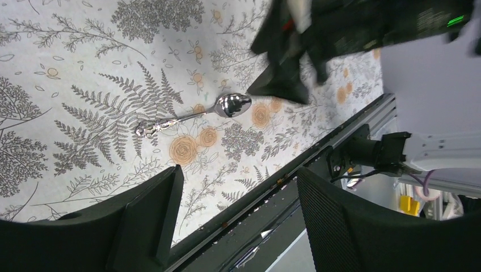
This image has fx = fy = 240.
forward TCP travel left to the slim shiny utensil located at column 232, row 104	7 in
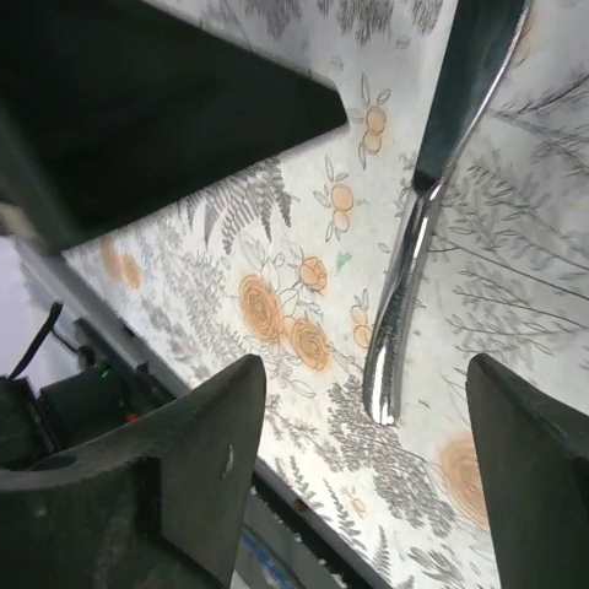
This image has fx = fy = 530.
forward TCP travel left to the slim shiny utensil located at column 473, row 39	3 in
